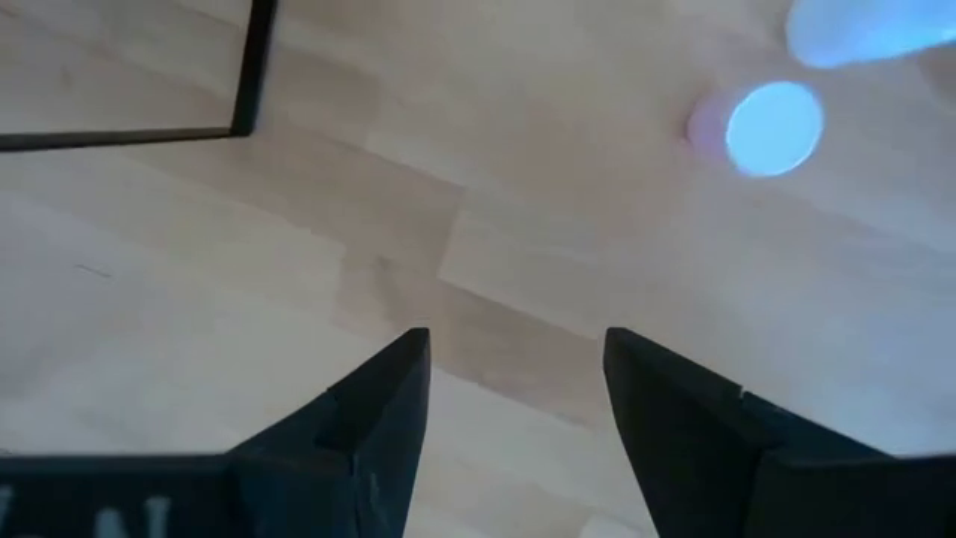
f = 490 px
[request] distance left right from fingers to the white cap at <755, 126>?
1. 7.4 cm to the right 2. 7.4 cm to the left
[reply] 1
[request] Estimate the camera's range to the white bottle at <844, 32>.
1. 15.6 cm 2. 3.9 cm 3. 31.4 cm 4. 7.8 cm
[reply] 1
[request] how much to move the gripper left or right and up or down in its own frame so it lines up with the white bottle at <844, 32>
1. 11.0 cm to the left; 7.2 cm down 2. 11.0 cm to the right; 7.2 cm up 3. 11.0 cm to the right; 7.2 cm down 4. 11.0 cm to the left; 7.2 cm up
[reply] 2
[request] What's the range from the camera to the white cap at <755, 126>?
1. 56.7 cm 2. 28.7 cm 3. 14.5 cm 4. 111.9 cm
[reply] 3
